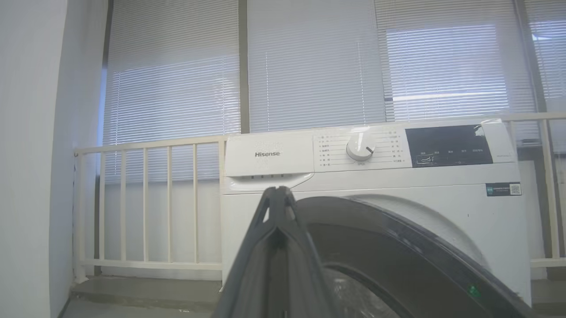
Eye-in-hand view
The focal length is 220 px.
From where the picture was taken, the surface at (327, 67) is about 1.24 m away.
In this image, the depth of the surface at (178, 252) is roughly 1.27 m.
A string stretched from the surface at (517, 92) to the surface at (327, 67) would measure 1.04 m.
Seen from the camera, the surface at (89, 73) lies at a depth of 1.20 m.
